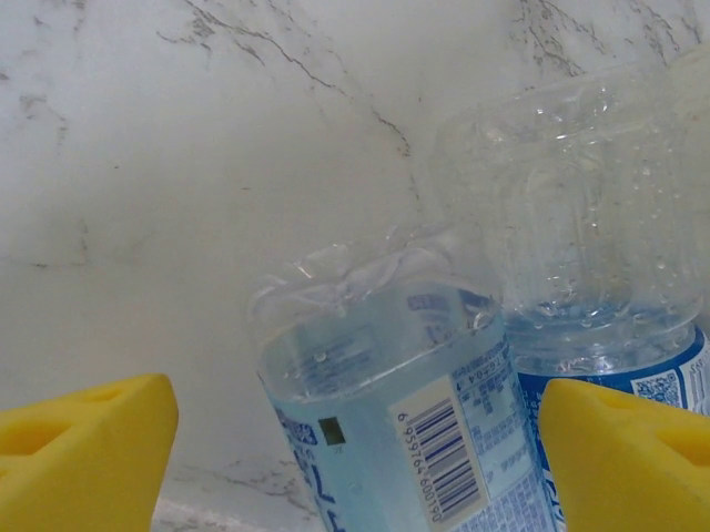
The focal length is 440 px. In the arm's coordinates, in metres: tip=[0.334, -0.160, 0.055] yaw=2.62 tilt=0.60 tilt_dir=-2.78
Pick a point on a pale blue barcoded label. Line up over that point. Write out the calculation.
Pale blue barcoded label: at (389, 427)
Spot straight below the gripper: (357, 399)
Offset right in the picture ≈ 0.001 m
Offset up in the picture ≈ -0.002 m
Picture right, in the arm's axes = (cos(yaw), sin(yaw)) = (cos(2.62), sin(2.62)) = (-0.867, 0.498)
Picture up, in the arm's axes = (-sin(yaw), cos(yaw)) = (-0.498, -0.867)
Move = offset right * picture right + offset up * picture up = 0.001 * (-0.867, 0.498) + (-0.002) * (-0.498, -0.867) = (0.000, 0.002) m
New position = tip + move = (0.334, -0.160) + (0.000, 0.002) = (0.334, -0.158) m
Length of the move = sqrt(0.000^2 + 0.002^2) = 0.002 m
Already lined up (within 0.02 m)? 0.002 < 0.02, so yes
